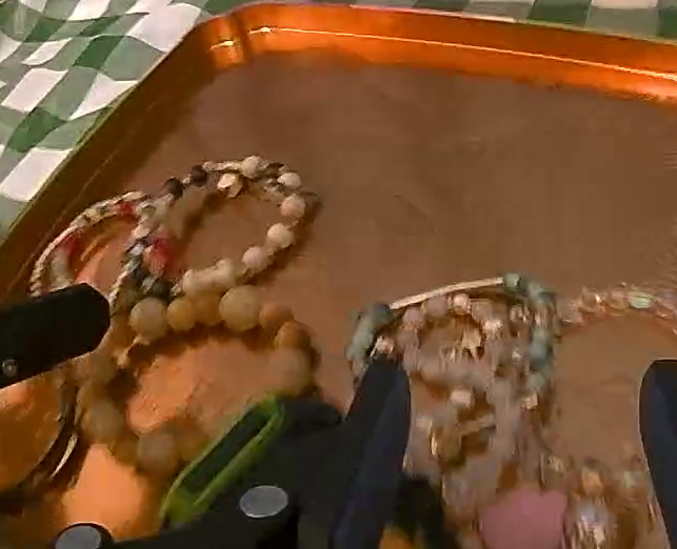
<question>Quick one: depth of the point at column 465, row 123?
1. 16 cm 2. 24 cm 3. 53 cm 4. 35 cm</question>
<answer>2. 24 cm</answer>
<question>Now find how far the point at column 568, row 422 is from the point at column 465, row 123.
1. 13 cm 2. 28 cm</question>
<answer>1. 13 cm</answer>
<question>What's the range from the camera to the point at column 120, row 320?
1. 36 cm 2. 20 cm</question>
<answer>2. 20 cm</answer>
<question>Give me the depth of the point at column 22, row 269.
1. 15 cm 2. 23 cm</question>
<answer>2. 23 cm</answer>
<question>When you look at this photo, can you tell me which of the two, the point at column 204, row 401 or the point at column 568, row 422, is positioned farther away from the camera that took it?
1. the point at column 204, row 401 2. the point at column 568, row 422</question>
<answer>1. the point at column 204, row 401</answer>
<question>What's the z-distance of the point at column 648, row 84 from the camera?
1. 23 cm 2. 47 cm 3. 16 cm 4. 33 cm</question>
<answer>1. 23 cm</answer>
